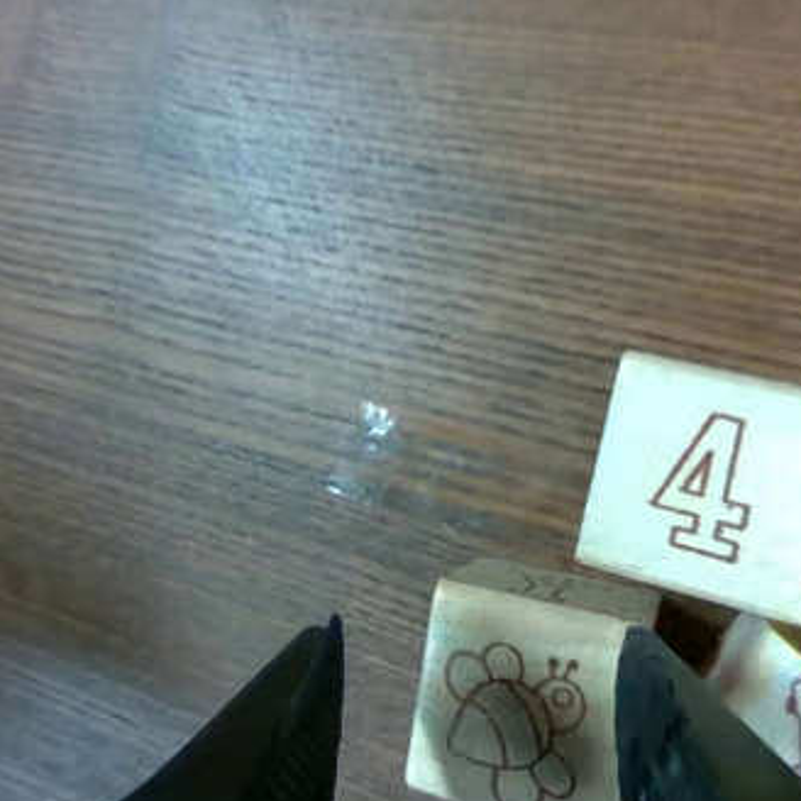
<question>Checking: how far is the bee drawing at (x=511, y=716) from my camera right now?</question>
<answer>10.6 centimeters</answer>
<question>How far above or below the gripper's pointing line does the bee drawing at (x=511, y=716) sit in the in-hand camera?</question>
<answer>down: 1.4 centimeters</answer>
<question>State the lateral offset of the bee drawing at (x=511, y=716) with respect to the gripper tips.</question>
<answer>right: 0.5 centimeters</answer>
